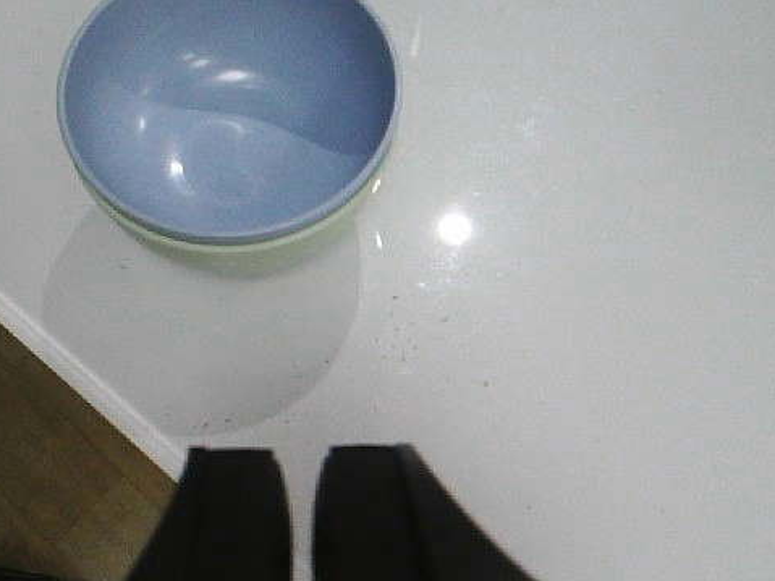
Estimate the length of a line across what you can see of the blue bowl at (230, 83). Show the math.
Physical size ≈ 13.0 cm
Opposite edges: (59, 99), (397, 99)
Apparent size = 397 - 59 = 338 px
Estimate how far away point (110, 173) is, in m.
0.326
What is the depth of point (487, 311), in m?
0.341
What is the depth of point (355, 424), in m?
0.319
